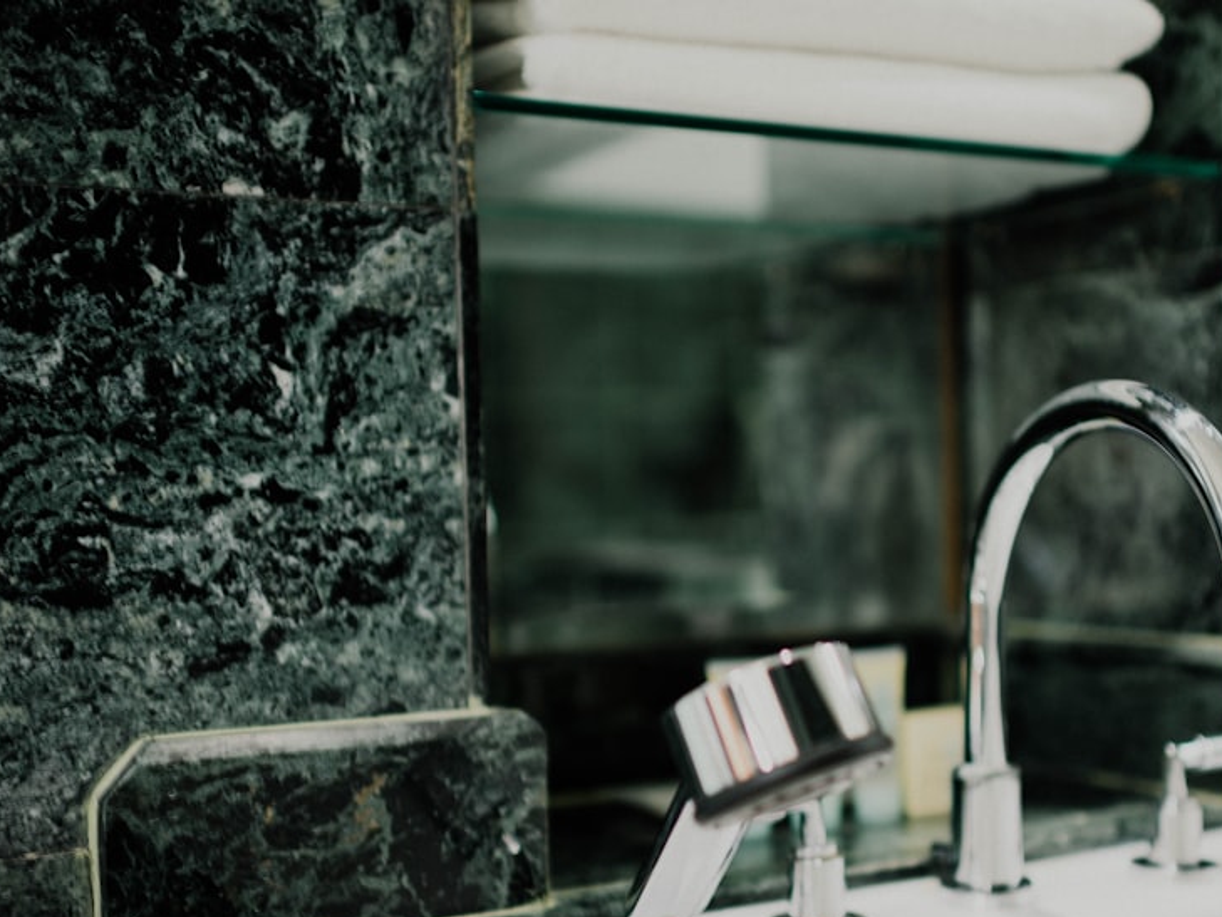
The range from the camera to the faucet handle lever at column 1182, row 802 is 5.2 ft.
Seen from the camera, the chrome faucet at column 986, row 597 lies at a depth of 4.9 ft.
